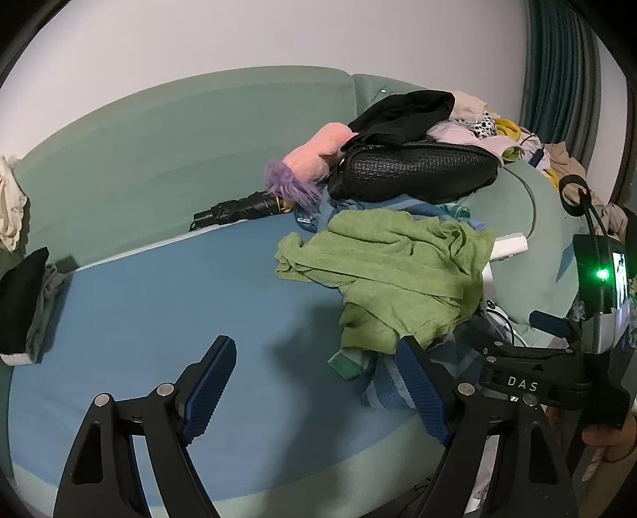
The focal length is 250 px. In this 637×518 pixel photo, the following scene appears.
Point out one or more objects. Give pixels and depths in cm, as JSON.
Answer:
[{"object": "pink plush toy", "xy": [315, 155], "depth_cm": 50.7}, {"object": "crumpled green shirt", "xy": [398, 275], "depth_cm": 31.4}, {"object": "black garment", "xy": [406, 111], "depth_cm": 52.2}, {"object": "black woven bag", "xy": [414, 171], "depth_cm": 38.3}, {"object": "blue bed sheet", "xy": [159, 311], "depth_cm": 36.1}]

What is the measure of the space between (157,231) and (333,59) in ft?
2.204

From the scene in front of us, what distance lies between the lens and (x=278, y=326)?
362 millimetres

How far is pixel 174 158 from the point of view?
1.418 feet

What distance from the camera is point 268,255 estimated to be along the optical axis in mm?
472

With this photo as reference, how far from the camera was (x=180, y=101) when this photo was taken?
0.372m

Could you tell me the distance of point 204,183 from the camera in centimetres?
50.3

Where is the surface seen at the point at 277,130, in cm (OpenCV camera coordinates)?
(-9.6, -33.4, 52.3)

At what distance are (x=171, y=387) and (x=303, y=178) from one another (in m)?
0.501

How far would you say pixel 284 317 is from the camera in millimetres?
372

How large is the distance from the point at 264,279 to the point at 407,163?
32.6 cm

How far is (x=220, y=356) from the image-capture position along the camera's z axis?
0.095 meters

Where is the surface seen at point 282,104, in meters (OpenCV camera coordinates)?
(-0.083, -0.395, 0.494)

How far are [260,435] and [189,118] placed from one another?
1.925 feet

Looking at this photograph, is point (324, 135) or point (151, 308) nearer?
point (151, 308)

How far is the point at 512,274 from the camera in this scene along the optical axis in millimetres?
348

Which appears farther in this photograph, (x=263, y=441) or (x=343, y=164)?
(x=343, y=164)
